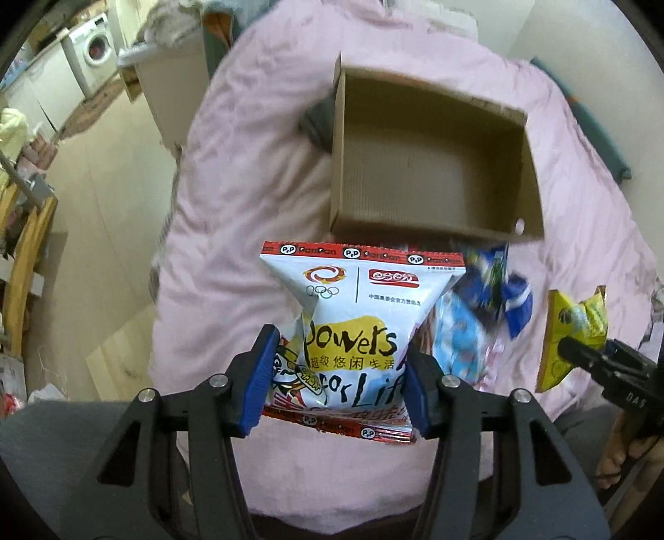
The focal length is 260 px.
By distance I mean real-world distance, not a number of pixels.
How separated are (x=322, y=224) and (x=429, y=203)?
155 mm

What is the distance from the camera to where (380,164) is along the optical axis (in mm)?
337

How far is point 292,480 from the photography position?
0.206 meters

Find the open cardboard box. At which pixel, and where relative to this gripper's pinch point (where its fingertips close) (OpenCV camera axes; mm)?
(431, 232), offset (103, -71, 122)

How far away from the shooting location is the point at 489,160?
34.9 centimetres

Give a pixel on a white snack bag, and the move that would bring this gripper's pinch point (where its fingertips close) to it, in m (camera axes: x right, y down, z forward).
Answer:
(357, 315), offset (0.009, -0.016, -0.035)

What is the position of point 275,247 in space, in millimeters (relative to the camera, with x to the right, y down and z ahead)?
(-27, -9, 116)

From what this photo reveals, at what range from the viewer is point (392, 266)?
0.112 metres

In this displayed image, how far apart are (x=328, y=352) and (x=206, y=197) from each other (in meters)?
0.311

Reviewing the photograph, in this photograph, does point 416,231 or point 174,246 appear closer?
point 416,231

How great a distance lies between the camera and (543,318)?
32.0 centimetres

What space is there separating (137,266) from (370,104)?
93.4 centimetres

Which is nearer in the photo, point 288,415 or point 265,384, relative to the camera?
point 265,384

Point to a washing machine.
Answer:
(97, 50)

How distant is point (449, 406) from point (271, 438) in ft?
0.771

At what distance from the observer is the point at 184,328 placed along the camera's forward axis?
238 millimetres

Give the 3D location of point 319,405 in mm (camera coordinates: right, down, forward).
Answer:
(-6, 56, 93)

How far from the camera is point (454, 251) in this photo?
277 mm

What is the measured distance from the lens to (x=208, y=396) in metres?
0.065
